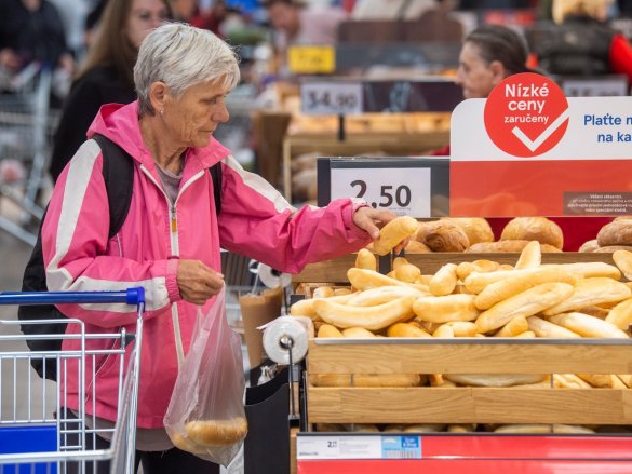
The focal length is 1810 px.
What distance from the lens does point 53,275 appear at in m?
4.28

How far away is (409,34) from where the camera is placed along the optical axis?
15.1 m

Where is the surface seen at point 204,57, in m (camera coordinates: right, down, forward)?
(-0.27, -0.44, 4.41)

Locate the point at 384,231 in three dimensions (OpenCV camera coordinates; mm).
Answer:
(173, -14, 4607)

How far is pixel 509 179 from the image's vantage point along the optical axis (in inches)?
188

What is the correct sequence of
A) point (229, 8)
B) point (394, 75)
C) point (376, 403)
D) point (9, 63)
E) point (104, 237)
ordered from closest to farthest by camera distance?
point (376, 403) → point (104, 237) → point (394, 75) → point (9, 63) → point (229, 8)

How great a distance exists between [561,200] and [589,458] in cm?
133

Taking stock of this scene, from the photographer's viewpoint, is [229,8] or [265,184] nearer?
[265,184]

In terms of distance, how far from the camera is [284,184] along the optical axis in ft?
31.7

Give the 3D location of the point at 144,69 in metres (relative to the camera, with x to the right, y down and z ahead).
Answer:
(-0.43, -0.42, 4.52)

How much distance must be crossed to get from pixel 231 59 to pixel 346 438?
3.91 ft

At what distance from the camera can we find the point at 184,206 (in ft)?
14.9

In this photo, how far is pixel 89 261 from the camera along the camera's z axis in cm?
430

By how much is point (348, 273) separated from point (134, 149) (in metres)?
0.61

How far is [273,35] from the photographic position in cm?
2169

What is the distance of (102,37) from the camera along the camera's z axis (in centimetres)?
722

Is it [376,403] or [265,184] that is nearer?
[376,403]

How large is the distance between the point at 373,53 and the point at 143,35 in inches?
286

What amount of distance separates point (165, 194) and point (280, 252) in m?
0.47

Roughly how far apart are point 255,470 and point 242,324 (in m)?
1.95

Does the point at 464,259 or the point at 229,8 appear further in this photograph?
the point at 229,8

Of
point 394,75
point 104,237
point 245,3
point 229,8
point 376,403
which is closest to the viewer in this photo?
point 376,403

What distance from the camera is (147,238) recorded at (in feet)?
14.8
